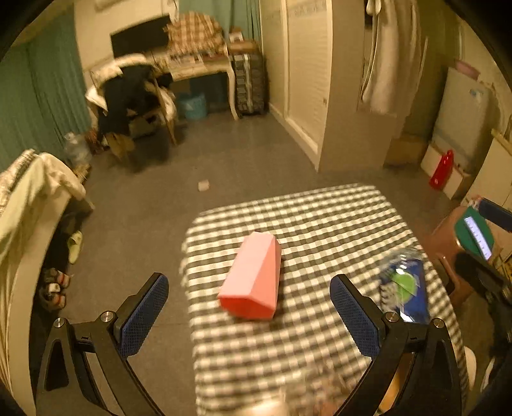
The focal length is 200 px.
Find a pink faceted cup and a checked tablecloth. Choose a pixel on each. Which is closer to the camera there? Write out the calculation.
Pink faceted cup: pixel (253, 278), depth ≈ 19.2 cm
Checked tablecloth: pixel (320, 224), depth ≈ 30.5 cm
Depths: 19.2 < 30.5
Answer: pink faceted cup
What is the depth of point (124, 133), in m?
1.131
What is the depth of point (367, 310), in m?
0.069
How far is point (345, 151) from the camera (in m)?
1.095
